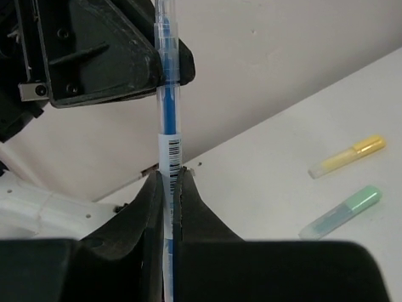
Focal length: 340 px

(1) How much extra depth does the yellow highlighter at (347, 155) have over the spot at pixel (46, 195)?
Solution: 0.075m.
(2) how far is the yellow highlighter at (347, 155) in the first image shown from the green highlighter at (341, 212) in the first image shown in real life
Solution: 0.112m.
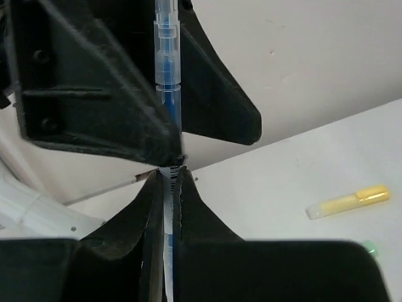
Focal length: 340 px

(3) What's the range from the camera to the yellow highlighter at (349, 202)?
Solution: 0.516m.
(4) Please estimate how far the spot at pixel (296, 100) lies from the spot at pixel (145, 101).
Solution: 0.628m.
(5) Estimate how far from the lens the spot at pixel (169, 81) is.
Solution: 0.129m.
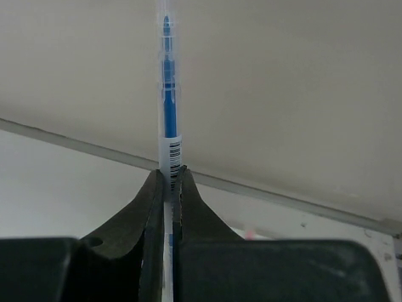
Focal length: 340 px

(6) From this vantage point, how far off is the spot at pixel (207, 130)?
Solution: 0.431m.
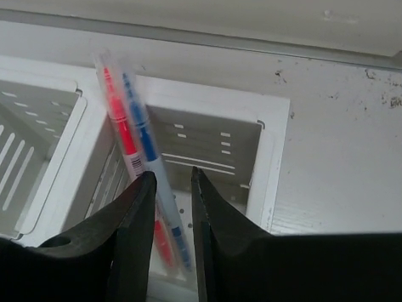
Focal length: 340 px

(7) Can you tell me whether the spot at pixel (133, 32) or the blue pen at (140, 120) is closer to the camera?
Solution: The blue pen at (140, 120).
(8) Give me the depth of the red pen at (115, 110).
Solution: 0.158m.
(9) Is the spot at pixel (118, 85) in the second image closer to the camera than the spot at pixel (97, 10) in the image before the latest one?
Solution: Yes.
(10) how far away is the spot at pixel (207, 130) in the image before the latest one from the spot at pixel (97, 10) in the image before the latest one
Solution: 0.192m.
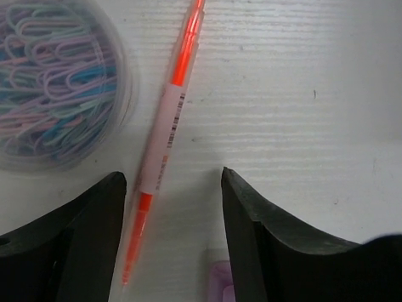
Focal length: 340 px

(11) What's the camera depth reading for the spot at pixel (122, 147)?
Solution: 0.150m.
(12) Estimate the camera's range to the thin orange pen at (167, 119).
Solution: 0.149m.
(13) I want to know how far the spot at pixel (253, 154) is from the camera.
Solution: 0.158m.
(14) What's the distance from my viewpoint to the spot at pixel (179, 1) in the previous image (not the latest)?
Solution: 0.324m.
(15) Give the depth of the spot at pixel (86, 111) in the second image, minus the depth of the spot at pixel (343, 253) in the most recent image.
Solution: 0.095m.
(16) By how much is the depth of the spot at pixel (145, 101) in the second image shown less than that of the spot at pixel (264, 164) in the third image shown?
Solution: 0.332m.
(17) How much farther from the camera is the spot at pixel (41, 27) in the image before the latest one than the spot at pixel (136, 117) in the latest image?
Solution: 0.216m.
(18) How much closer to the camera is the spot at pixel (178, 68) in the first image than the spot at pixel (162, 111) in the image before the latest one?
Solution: 0.030m.
